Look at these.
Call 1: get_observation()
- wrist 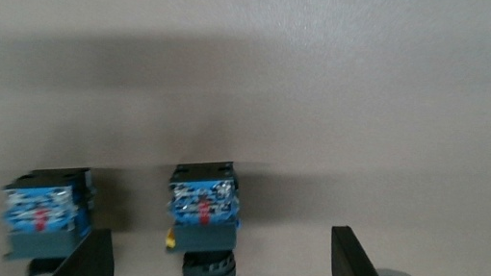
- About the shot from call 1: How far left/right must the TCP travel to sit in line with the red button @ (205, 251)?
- left 11 millimeters
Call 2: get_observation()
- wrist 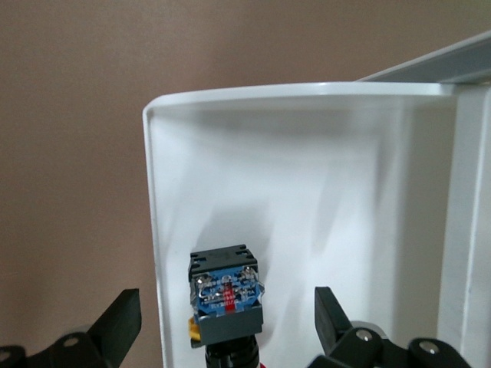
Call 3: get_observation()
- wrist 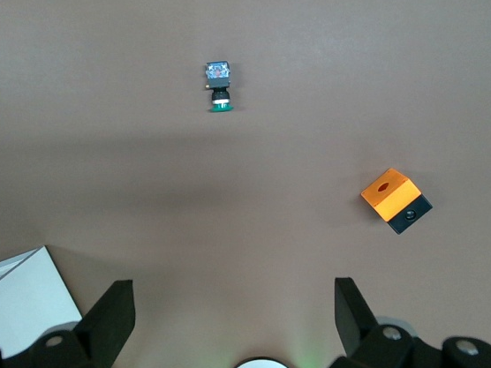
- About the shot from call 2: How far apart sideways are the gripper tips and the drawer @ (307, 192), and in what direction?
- right 45 millimeters
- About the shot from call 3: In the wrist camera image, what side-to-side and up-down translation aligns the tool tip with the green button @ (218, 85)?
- left 47 millimeters, up 133 millimeters
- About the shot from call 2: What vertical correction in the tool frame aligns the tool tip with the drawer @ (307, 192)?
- up 54 millimeters
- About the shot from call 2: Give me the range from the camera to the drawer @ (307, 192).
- 172 millimeters
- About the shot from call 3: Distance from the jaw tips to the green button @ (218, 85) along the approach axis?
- 399 millimeters
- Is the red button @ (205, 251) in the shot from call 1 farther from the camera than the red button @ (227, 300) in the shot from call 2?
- yes
